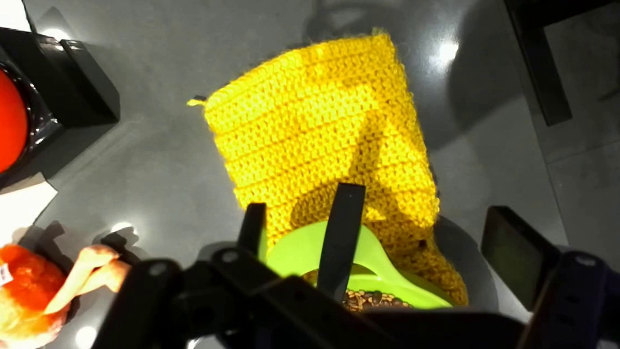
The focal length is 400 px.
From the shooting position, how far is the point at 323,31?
13.55 inches

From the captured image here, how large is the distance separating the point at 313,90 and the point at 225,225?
15.3 cm

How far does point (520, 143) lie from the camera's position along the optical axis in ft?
1.116

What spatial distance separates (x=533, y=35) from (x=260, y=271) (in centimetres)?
125.0

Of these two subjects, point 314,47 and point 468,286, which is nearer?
point 314,47

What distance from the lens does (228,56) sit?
0.358 m

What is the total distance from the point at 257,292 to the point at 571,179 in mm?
1365

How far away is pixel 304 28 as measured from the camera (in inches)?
13.60

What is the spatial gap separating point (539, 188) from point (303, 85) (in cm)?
21.6

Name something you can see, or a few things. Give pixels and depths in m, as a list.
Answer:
- spoon handle (343,238): 0.248 m

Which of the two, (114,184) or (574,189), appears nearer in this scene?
(114,184)

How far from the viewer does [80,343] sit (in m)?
0.432

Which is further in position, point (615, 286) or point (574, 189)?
point (574, 189)

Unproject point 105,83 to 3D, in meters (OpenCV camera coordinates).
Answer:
(-0.192, -0.085, 0.376)

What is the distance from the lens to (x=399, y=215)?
0.337 meters

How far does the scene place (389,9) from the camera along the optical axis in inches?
13.19

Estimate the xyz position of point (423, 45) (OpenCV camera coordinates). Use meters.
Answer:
(0.094, -0.106, 0.336)

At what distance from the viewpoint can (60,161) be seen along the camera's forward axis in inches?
14.71
